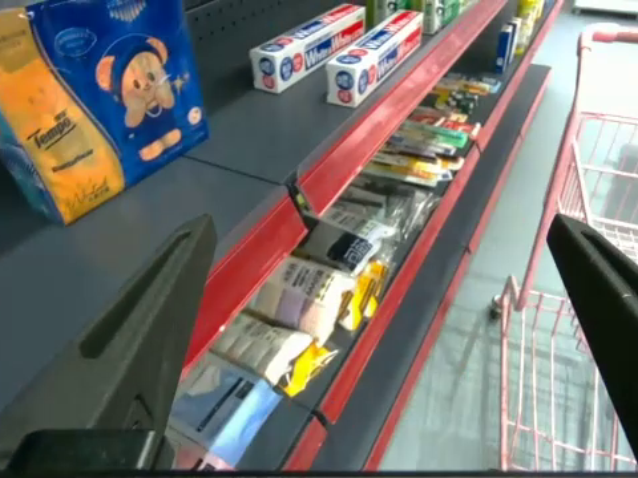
Toward which side of the frame must the grey metal shelf board at (28, 274) be moved to get to the white pack at (289, 57)? Pick left or right.
[a] left
[b] right
Answer: [b]
Which direction, right or left, gets the white pack at (289, 57) over to the tissue pack at (69, 71)?
[a] left
[b] right
Answer: [a]
In comparison to the grey metal shelf board at (28, 274), how is the white pack at (289, 57) placed relative to the camera: farther or closer?
[a] closer
[b] farther
Answer: [b]
Is the white pack at (289, 57) over 10 cm across?
[a] Yes
[b] No
Answer: [b]
With the tissue pack at (69, 71) as the destination, does the white pack at (289, 57) travel closer to the camera or farther from the camera?
[a] closer
[b] farther
Answer: [a]
